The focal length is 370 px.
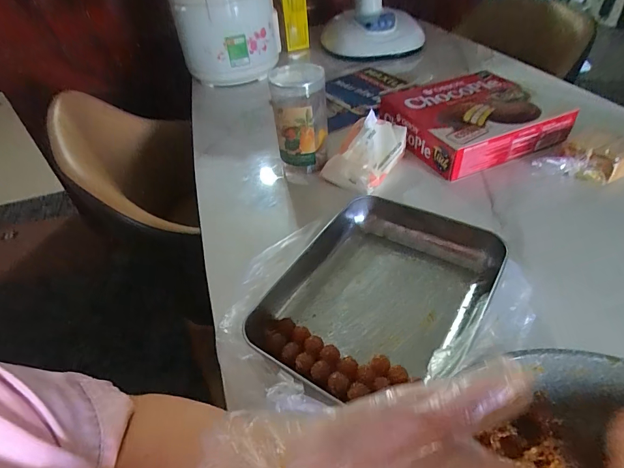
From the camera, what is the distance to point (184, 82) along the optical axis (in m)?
1.088

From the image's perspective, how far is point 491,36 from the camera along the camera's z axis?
119.0cm

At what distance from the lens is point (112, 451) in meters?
0.274

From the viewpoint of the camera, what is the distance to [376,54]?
0.974 m

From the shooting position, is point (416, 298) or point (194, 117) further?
point (194, 117)

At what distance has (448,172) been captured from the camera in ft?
1.897

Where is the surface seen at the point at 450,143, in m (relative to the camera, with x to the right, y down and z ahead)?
(0.208, -0.136, 0.564)

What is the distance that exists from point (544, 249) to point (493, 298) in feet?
0.560

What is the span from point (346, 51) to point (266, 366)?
0.920m

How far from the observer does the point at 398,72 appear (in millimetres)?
1028

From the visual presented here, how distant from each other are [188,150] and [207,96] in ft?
0.582

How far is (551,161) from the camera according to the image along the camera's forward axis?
0.521 meters

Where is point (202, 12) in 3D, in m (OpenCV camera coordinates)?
(-0.229, -0.464, 0.784)

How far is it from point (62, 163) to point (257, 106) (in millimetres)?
490

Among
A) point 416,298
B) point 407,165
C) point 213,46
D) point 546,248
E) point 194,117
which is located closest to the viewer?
point 416,298

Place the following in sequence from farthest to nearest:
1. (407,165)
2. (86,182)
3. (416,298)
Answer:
(407,165) → (86,182) → (416,298)

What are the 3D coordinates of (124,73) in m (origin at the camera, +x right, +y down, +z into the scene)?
(-0.602, -0.512, 1.199)

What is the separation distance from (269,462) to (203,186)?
21.53 inches

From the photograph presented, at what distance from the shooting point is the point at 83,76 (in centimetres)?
123.6

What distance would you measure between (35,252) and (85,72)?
1.041m

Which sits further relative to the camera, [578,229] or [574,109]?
[574,109]

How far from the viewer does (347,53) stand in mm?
1019
